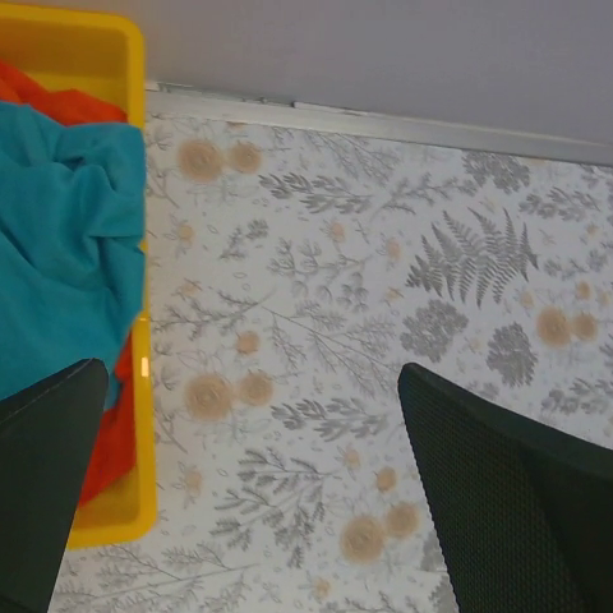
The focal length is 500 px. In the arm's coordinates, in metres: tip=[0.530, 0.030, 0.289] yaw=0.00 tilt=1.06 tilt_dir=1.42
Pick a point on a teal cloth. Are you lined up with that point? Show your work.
Teal cloth: pixel (5, 201)
Where the gripper would land if it went straight down: (163, 384)
Error right in the image ≈ -0.111 m
Error up in the image ≈ 0.111 m
Image right, in the arm's axes = (cos(yaw), sin(yaw)) = (cos(0.00), sin(0.00)) = (1.000, 0.000)
Image up, in the arm's axes = (-sin(yaw), cos(yaw)) = (0.000, 1.000)
Move = error right × image right + error up × image up = -0.111 × (1.000, 0.000) + 0.111 × (0.000, 1.000) = (-0.111, 0.111) m
Target = tip + move = (0.530, 0.030) + (-0.111, 0.111) = (0.419, 0.141) m
Distance to move = √((-0.111)² + 0.111²) = 0.157 m
Lined up (within 0.02 m)? 0.157 ≥ 0.02, so no
